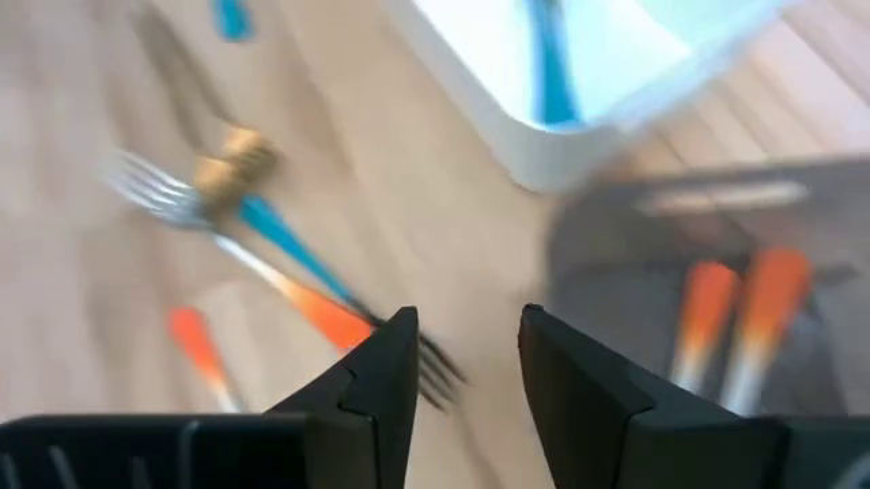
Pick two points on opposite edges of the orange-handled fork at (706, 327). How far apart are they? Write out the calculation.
Actual span ≈ 1.9 cm
Endpoints: (681, 320), (721, 332)
Apparent span = √((721 - 681)² + (332 - 320)²) = 42 px
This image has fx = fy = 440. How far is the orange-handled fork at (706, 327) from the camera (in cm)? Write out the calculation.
Depth = focal length × actual span / apparent span = 440 × 1.9 / 42 = 19.9 cm
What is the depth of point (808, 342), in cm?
19.9
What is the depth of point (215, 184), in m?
0.275
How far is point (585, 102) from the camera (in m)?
0.250
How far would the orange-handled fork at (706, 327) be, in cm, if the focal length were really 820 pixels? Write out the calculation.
Depth = focal length × actual span / apparent span = 820 × 1.9 / 42 = 37.1 cm
